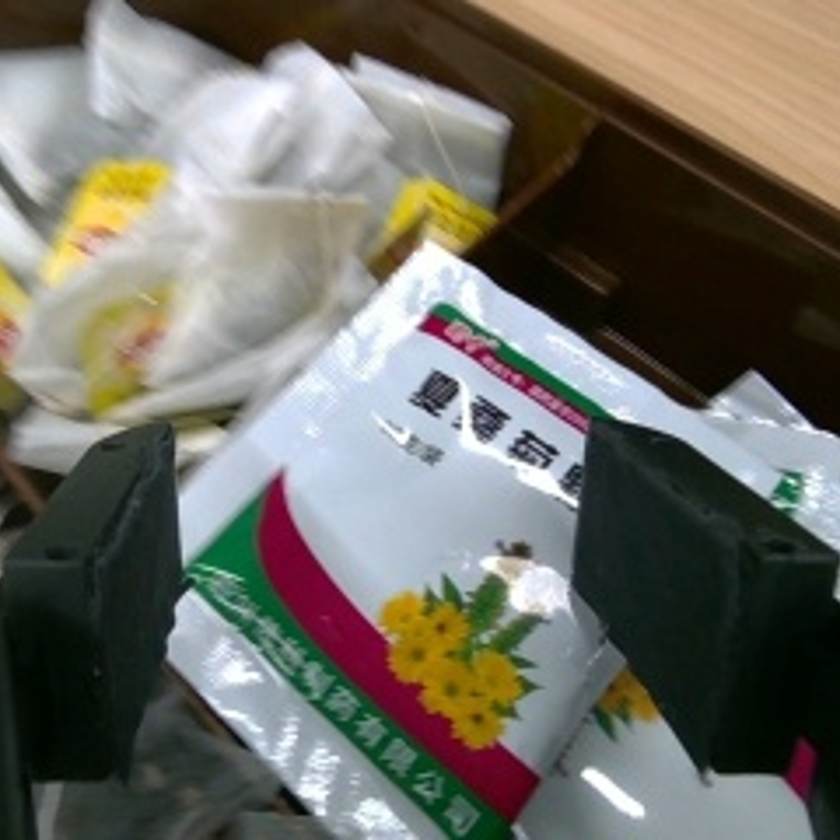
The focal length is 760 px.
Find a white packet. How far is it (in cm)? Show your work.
Location: (400, 467)
Edge pixels: (269, 758), (587, 345)
Span in the image = √((587 − 269)² + (758 − 345)²) = 521 px
True span ≈ 7.6 cm
Depth = focal length × true span / span in the image = 760 × 7.6 / 521 = 11.1 cm
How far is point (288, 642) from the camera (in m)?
0.110
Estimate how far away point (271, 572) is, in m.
0.114
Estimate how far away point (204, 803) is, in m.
0.102
